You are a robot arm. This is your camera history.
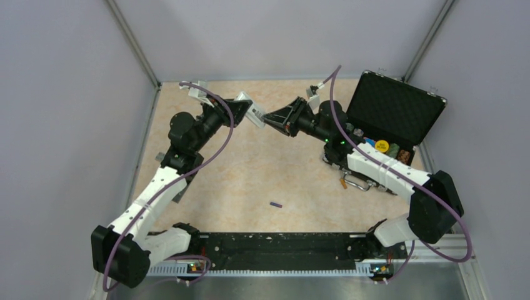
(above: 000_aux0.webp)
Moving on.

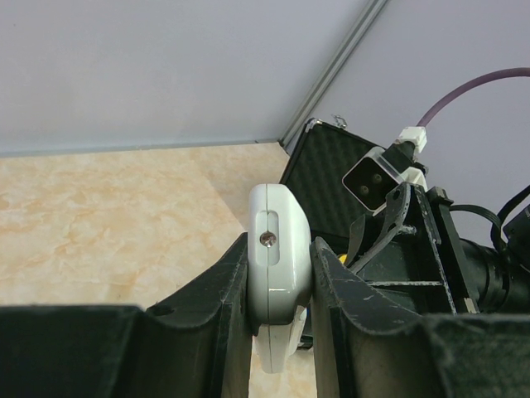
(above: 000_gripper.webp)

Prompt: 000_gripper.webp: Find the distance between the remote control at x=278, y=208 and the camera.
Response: 11.8 cm

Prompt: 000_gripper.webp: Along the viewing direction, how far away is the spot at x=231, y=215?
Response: 68.3 cm

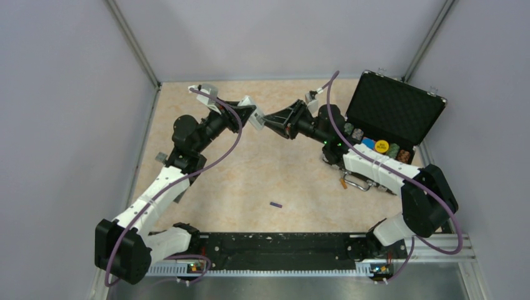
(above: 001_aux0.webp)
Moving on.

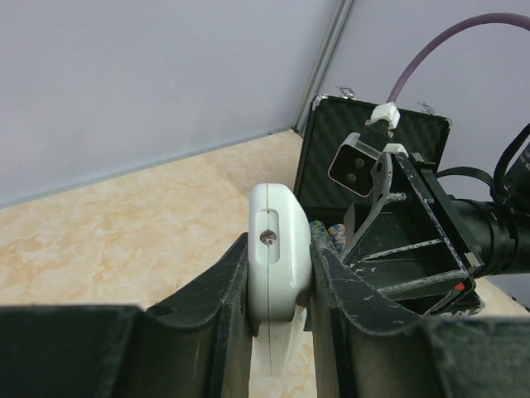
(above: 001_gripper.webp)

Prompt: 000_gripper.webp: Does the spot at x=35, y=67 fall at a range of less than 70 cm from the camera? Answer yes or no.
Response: yes

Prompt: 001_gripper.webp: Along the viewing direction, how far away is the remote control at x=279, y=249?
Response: 11.2 cm

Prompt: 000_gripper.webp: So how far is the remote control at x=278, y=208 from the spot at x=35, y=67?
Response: 51.1 cm

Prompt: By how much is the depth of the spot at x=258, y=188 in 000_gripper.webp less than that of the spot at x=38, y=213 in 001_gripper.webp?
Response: 41.3 cm

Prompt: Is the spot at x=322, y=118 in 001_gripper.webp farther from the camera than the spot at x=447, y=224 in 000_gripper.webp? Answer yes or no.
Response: yes

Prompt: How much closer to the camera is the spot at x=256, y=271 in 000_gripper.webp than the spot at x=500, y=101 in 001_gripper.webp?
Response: 53.8 cm

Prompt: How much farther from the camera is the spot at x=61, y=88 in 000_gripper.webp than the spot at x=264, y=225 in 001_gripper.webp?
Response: 41.3 cm

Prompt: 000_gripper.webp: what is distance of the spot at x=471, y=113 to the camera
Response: 69.9 cm

